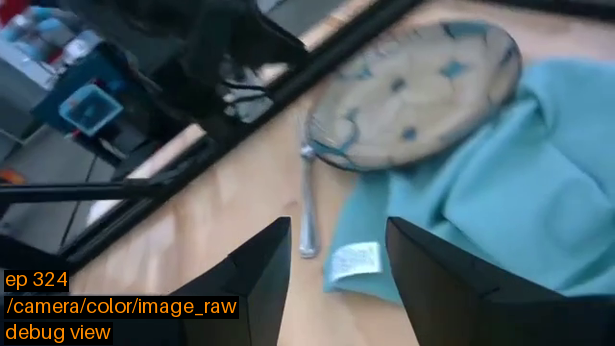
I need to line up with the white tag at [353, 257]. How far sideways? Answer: Right: 2 cm.
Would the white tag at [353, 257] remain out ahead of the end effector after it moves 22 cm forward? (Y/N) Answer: N.
